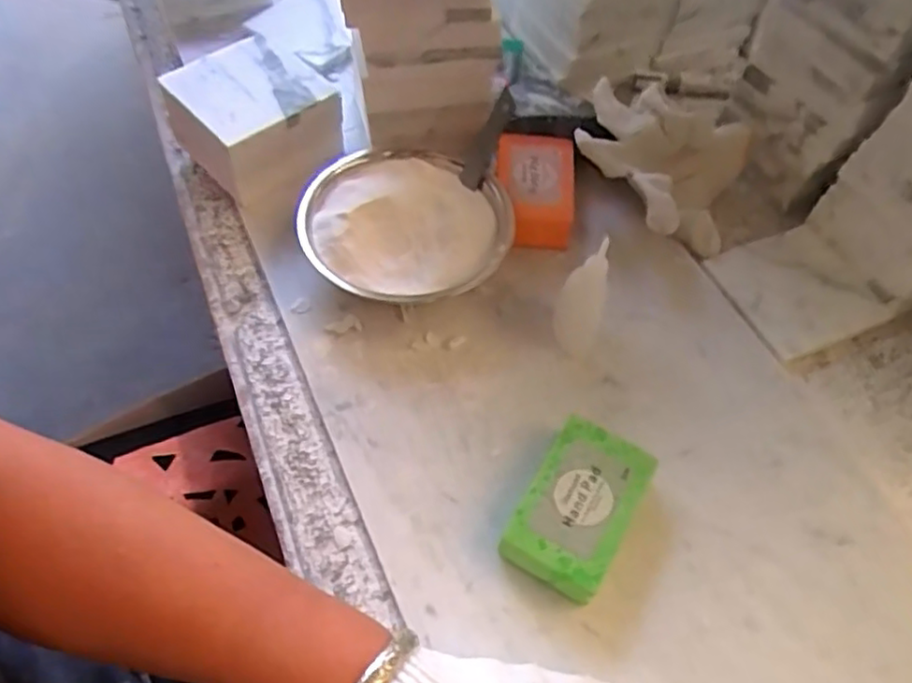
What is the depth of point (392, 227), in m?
0.47
